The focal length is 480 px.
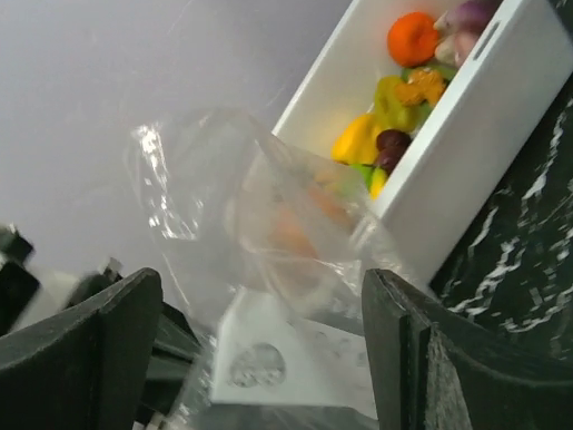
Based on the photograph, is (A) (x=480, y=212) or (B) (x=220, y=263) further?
(A) (x=480, y=212)

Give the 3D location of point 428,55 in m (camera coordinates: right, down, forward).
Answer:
(0.196, -0.220, 0.665)

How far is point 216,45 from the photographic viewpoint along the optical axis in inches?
29.10

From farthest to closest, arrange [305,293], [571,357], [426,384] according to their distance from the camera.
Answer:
[571,357]
[305,293]
[426,384]

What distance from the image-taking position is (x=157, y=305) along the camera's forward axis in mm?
126

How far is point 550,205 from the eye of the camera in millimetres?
471

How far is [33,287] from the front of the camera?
278 millimetres

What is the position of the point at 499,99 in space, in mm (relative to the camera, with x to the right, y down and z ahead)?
(204, -111, 463)

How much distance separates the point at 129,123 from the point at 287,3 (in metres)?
0.315

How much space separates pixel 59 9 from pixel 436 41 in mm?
510

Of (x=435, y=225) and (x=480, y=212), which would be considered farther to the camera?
(x=480, y=212)

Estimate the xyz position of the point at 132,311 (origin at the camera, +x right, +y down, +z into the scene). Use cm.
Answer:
(-3.7, 2.3, 11.5)

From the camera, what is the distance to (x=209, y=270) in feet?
0.858

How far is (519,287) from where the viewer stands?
459 millimetres

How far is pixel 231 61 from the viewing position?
754 millimetres

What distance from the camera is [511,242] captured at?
488mm

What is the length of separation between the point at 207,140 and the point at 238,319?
105mm

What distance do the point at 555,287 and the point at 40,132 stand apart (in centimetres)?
65.0

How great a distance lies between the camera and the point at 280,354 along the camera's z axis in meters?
0.236

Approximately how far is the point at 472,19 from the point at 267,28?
34.0cm

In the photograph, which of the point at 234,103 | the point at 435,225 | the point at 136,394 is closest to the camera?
the point at 136,394

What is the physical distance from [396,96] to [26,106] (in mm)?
497

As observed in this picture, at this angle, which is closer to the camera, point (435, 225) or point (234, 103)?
point (435, 225)
